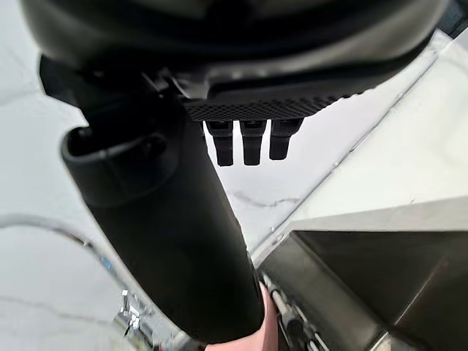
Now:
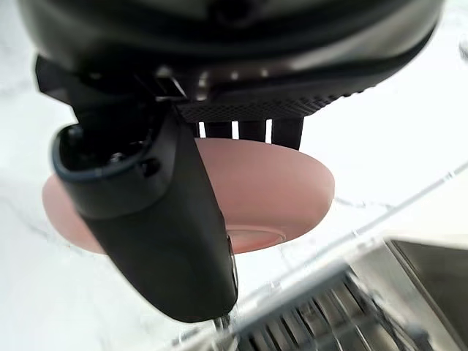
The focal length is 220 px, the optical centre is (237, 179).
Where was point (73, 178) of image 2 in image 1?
on the gripper
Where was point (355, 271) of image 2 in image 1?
[267, 268]
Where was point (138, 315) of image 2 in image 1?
out of view
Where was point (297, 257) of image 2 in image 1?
hidden
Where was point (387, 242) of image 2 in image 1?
[290, 233]
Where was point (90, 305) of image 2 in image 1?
out of view
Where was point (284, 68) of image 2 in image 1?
on the gripper
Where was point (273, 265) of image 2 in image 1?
hidden
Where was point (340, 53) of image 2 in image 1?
on the gripper
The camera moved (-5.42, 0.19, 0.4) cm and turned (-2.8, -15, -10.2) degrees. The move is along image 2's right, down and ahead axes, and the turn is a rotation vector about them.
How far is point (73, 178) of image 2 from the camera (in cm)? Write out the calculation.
Match in image 1: it moves with the camera, so can't triangulate
Estimated depth ≈ 4.5 cm
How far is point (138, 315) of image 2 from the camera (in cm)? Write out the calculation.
Match in image 1: out of view, so can't triangulate
Estimated depth ≈ 53.3 cm
